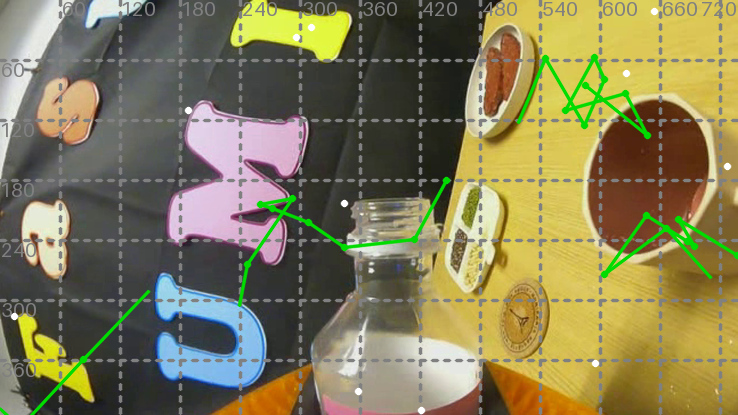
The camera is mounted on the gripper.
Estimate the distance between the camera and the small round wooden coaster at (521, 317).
14 inches

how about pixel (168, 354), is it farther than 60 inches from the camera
No

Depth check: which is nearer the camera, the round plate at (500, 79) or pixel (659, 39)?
Pixel (659, 39)

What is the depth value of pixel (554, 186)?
15 inches

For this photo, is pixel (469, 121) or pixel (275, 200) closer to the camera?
Pixel (469, 121)

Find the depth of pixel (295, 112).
31 inches

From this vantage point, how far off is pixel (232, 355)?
30 inches

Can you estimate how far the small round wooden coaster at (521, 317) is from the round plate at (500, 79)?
17 inches

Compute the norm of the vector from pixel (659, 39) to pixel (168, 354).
43 inches

